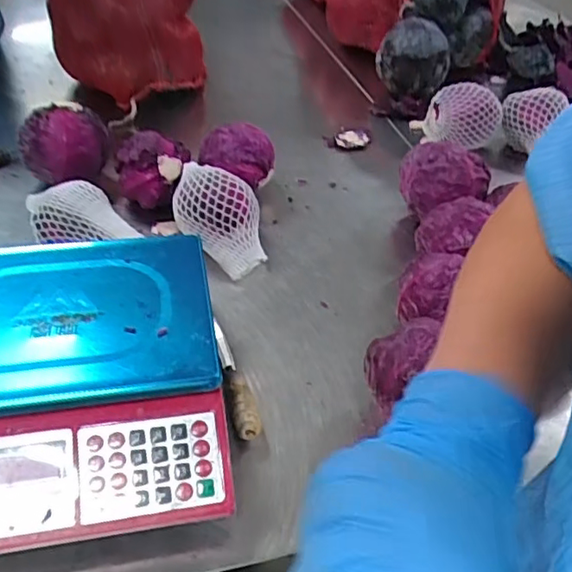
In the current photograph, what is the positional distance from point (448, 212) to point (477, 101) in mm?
392

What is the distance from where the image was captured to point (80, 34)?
1.14 m

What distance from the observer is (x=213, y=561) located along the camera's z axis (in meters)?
0.51

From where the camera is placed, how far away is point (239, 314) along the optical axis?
0.75 m

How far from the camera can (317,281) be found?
0.81 metres

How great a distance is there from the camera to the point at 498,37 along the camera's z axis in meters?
1.38

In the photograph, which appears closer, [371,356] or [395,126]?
[371,356]

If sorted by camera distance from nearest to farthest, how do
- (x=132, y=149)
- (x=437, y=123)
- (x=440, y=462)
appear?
1. (x=440, y=462)
2. (x=132, y=149)
3. (x=437, y=123)

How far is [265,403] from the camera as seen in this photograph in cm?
63.5

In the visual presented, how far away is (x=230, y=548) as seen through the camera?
20.54 inches

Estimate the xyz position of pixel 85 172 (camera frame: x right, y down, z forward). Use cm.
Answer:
(-31.3, -17.7, 92.2)

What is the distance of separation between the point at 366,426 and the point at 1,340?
1.208 ft

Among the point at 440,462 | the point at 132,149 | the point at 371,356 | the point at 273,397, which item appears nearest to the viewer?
the point at 440,462

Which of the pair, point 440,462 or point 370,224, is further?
point 370,224

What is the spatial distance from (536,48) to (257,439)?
1185 millimetres

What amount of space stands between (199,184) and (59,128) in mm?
269

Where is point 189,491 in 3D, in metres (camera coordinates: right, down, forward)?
(-0.083, 0.177, 0.511)

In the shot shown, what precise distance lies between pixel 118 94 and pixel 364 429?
872mm

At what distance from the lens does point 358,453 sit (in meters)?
0.26

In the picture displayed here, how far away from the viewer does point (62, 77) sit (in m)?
1.29

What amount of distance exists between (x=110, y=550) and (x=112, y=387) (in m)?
0.14

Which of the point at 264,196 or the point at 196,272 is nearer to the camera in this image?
the point at 196,272

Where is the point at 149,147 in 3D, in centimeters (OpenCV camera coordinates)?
(-20.0, -20.3, 86.6)
